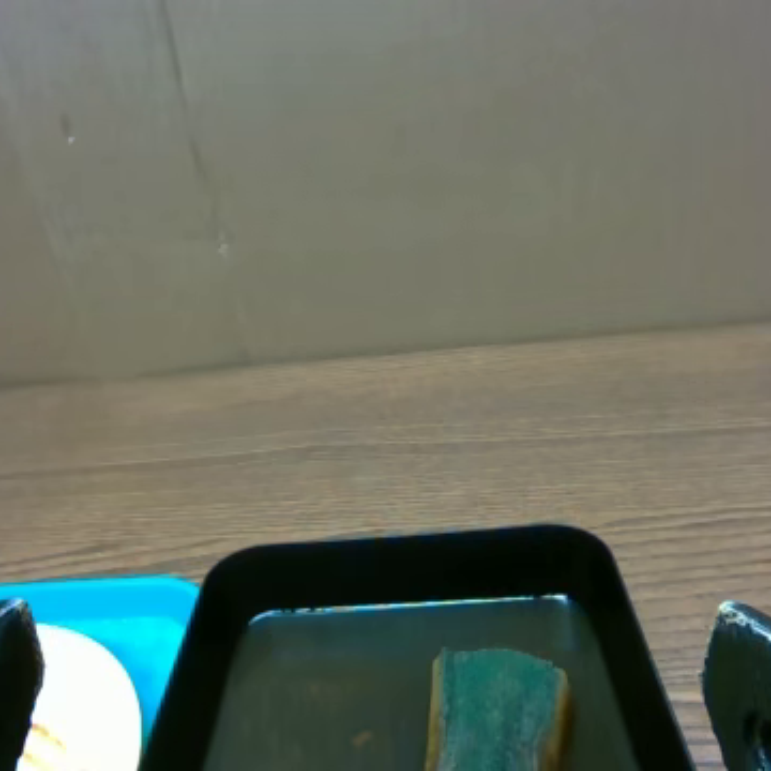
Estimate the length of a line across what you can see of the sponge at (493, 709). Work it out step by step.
Real size: about 5.1 cm
Edges: (431, 709), (568, 709)
Size in the image = 568 - 431 = 137 px
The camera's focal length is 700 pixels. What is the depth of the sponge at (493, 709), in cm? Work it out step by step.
Depth = focal length * real size / size in the image = 700 * 5.1 / 137 = 26.1 cm
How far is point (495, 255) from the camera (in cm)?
59.0
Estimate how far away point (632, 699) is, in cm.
26.5
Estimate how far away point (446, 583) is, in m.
0.340
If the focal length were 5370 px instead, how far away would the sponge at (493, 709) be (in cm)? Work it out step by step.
Depth = focal length * real size / size in the image = 5370 * 5.1 / 137 = 199.9 cm
